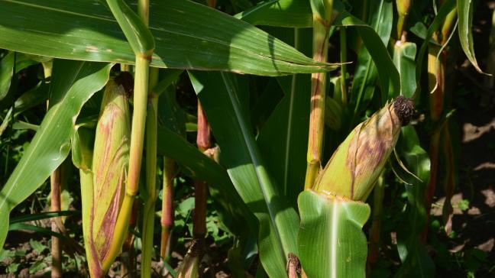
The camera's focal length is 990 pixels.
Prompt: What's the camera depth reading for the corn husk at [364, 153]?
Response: Approximately 1.47 m

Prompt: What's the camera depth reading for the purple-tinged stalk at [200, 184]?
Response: Approximately 1.94 m

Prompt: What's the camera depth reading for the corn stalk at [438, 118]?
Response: Approximately 2.10 m

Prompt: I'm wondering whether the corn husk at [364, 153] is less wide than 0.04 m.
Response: No

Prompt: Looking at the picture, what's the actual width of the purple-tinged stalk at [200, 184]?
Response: Approximately 0.02 m

